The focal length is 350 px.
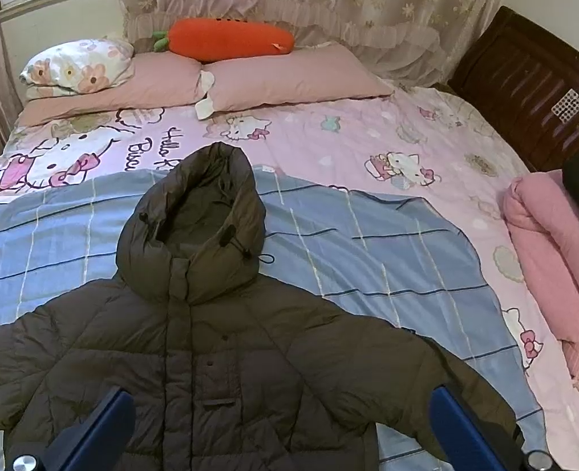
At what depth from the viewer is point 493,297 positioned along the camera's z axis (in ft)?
2.312

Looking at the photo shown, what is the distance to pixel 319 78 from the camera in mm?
1162

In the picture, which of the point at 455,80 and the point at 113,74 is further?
the point at 455,80

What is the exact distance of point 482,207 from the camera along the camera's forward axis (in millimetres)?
920

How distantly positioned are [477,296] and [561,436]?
0.384 m

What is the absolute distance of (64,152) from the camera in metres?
0.872

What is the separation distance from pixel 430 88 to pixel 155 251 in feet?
4.787

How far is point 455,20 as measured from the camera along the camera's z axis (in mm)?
1267

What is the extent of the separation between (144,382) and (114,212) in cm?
42.5

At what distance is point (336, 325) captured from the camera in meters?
0.584

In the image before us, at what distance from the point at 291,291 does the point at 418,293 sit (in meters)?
0.270

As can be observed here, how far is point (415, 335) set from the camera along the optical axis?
576 millimetres

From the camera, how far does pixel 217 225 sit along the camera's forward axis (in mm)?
682

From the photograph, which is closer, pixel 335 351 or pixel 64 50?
pixel 335 351

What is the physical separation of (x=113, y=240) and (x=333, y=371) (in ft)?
1.720

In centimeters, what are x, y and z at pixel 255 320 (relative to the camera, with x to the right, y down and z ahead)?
(-5.7, 14.3, 58.3)

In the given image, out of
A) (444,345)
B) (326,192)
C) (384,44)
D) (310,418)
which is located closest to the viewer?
(310,418)

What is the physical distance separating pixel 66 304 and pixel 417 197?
0.856 m

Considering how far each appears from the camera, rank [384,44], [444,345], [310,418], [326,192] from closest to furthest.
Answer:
[310,418], [444,345], [326,192], [384,44]

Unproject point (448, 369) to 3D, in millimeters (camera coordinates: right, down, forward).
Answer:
(268, 214, 513)

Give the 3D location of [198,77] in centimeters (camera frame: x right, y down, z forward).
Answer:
(-30.6, -55.6, 110.5)

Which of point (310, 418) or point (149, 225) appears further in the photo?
point (149, 225)

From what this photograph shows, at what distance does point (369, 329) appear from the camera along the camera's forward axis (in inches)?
22.88
